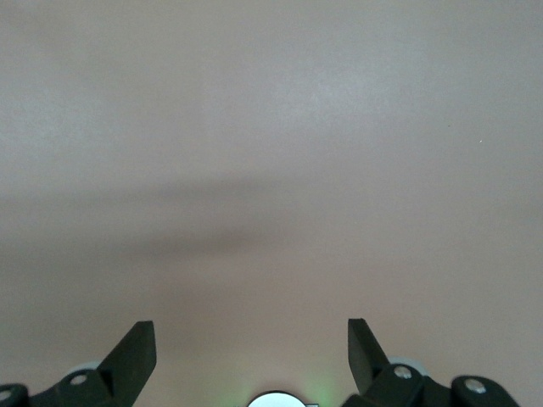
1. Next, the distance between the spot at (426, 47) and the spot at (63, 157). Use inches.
It comes to 27.3 in.
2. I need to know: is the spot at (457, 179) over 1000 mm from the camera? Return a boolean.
False
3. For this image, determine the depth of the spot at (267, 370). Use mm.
712 mm, roughly.
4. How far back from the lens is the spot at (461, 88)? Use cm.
Around 57.8 cm.
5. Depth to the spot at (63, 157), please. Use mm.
It's 622 mm away.
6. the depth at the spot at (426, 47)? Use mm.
I'd say 566 mm.
